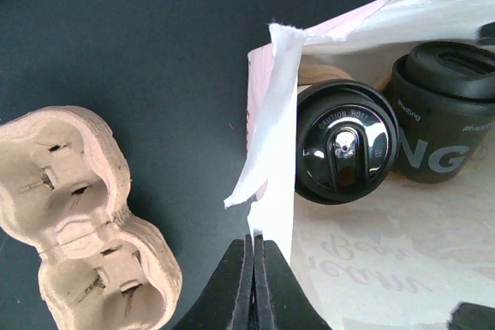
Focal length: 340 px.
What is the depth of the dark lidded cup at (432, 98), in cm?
23.9
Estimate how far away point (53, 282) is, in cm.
28.5
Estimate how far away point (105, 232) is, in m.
0.286
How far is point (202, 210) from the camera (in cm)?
35.5
